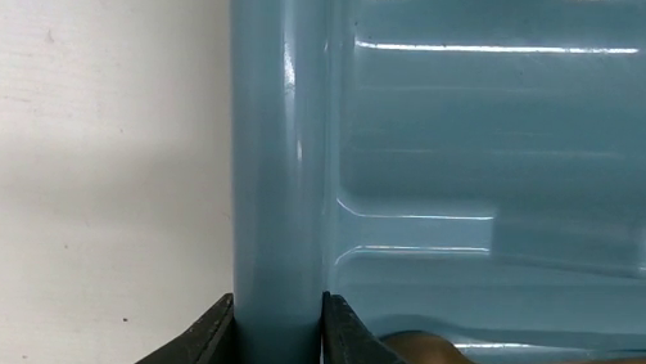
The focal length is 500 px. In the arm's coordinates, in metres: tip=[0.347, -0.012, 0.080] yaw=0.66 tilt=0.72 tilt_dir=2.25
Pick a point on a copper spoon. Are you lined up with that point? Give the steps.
Copper spoon: at (427, 351)
Spot straight below the gripper: (280, 305)
Error right in the image ≈ 0.055 m
Error up in the image ≈ -0.033 m
Image right, in the arm's axes = (cos(yaw), sin(yaw)) = (cos(0.66), sin(0.66)) = (0.790, 0.613)
Image up, in the arm's axes = (-sin(yaw), cos(yaw)) = (-0.613, 0.790)
Move = error right · image right + error up · image up = 0.055 · (0.790, 0.613) + (-0.033) · (-0.613, 0.790) = (0.064, 0.008) m
Goal = tip + move = (0.347, -0.012) + (0.064, 0.008) = (0.411, -0.004) m
Distance to move = √(0.064² + 0.008²) = 0.064 m
Lined up (within 0.02 m)? 0.064 ≥ 0.02, so no
